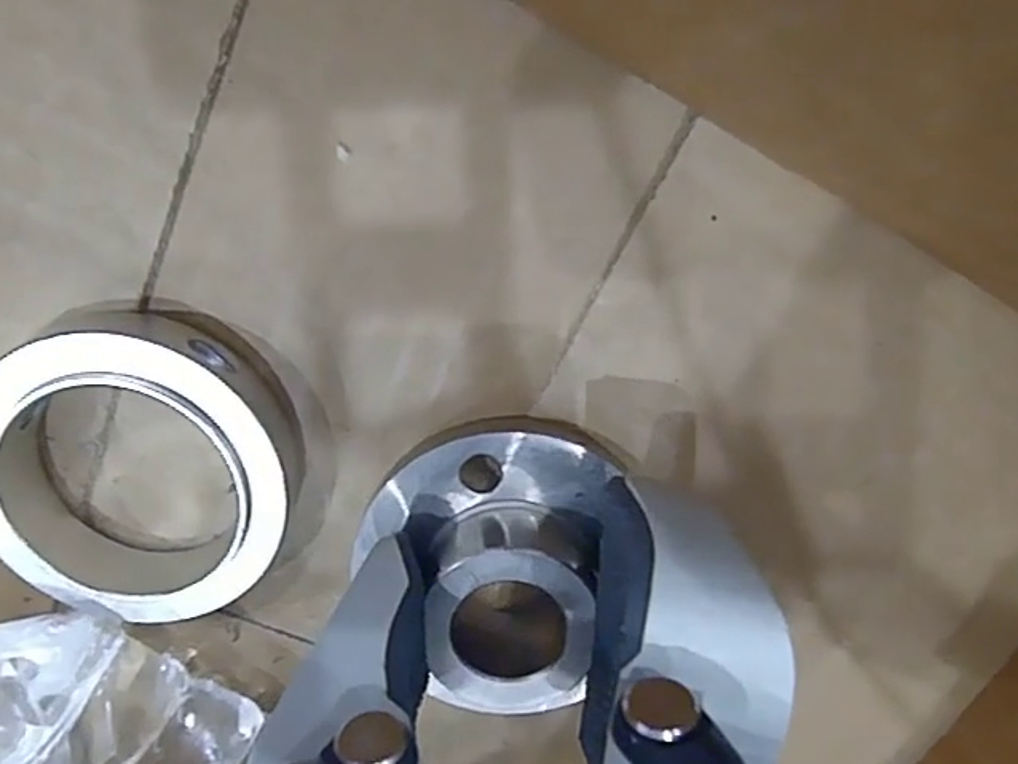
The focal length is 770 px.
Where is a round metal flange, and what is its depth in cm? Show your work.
Position in the image: (501, 496)
Edge pixels: (454, 704), (503, 424)
Size in pixels = √((503 − 454)² + (704 − 424)²) = 284 px
Actual size ≈ 4.9 cm
Depth = focal length × actual size ÷ size in pixels = 770 × 4.9 ÷ 284 = 13.3 cm
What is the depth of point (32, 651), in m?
0.126
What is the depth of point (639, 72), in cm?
10.9
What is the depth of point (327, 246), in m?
0.120
